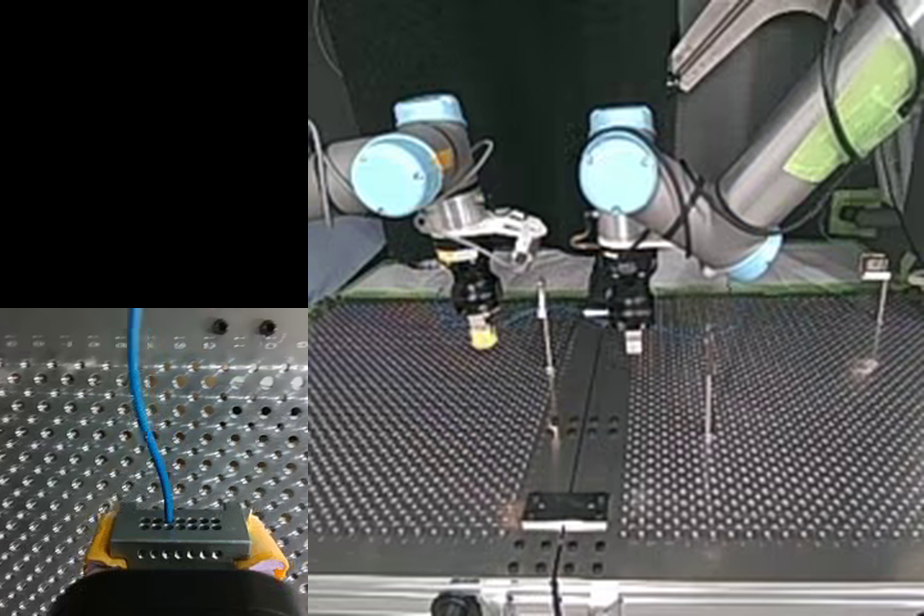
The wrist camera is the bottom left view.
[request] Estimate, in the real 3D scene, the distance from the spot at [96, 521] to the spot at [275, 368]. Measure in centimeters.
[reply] 17.9
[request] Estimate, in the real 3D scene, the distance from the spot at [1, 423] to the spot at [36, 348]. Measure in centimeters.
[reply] 6.5
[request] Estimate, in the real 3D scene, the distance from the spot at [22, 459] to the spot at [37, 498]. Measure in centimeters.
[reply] 3.3
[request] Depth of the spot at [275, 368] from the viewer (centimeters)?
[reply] 25.7
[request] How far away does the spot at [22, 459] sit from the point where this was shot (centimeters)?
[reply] 30.9
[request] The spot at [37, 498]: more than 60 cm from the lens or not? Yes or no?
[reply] no
